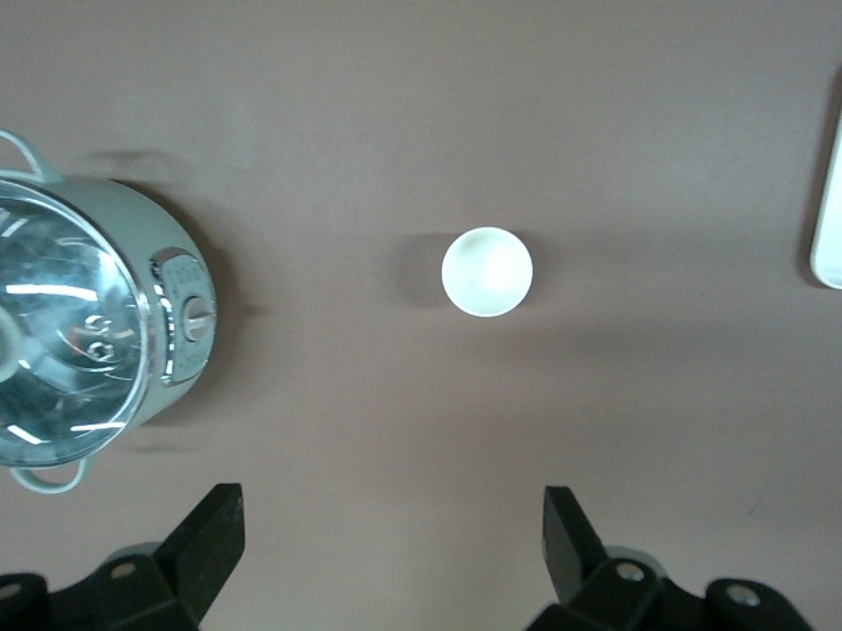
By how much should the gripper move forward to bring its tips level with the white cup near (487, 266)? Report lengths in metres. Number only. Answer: 0.325
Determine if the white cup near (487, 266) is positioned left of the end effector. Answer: No
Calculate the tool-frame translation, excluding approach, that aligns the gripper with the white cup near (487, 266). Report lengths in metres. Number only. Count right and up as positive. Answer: 0.068, 0.086
